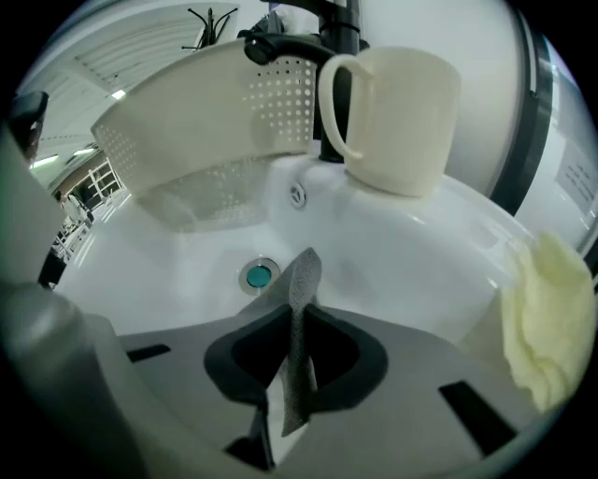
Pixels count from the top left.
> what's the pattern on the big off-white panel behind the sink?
Groups of small round holes
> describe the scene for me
A gripper is holding a thin grey piece over a white sink with a black tap. A cream mug sits on the sink's rim, an off-white basket with holes stands at the back, and a pale yellow cloth hangs on the right. A bright room with ceiling lights is visible in the background on the left.
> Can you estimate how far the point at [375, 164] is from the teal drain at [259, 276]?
7.4 inches
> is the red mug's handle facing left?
The handle faces left, but the mug is cream, not red.
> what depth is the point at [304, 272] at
4.8 inches
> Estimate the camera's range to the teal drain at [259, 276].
7.6 inches
